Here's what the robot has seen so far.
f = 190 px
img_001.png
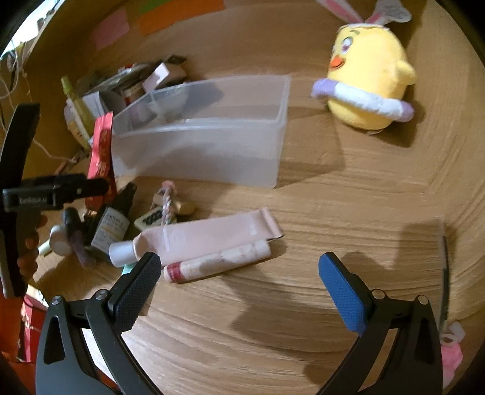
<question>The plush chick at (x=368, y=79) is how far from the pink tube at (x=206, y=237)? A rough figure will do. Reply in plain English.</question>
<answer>The direct distance between the pink tube at (x=206, y=237) and the plush chick at (x=368, y=79) works out to 25 centimeters.</answer>
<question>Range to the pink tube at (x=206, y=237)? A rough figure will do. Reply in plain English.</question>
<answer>From the viewpoint of this photo, the pink tube at (x=206, y=237) is 15 centimeters away.</answer>
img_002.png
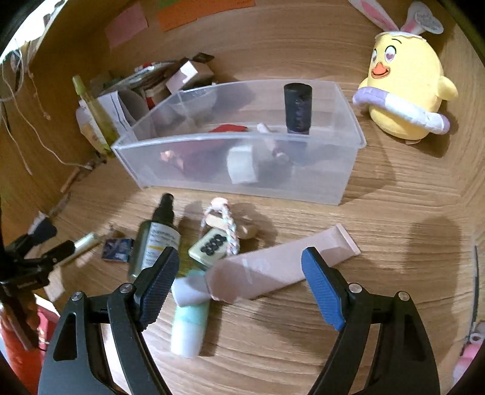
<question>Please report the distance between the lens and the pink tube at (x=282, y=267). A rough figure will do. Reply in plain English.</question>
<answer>The image puts the pink tube at (x=282, y=267) at a depth of 12 centimeters.</answer>
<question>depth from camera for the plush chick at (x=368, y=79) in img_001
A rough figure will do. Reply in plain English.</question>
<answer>From the lens, the plush chick at (x=368, y=79) in img_001 is about 15 centimeters away.</answer>
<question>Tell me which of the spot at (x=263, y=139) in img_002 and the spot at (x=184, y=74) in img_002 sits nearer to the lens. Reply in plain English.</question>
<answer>Between the spot at (x=263, y=139) in img_002 and the spot at (x=184, y=74) in img_002, the lens is nearest to the spot at (x=263, y=139) in img_002.</answer>
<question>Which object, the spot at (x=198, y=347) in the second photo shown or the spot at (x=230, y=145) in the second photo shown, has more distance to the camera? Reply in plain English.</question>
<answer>For the spot at (x=198, y=347) in the second photo shown versus the spot at (x=230, y=145) in the second photo shown, the deeper object is the spot at (x=230, y=145) in the second photo shown.</answer>
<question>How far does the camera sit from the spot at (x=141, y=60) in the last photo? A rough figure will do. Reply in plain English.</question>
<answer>From the lens, the spot at (x=141, y=60) in the last photo is about 32 centimeters away.</answer>
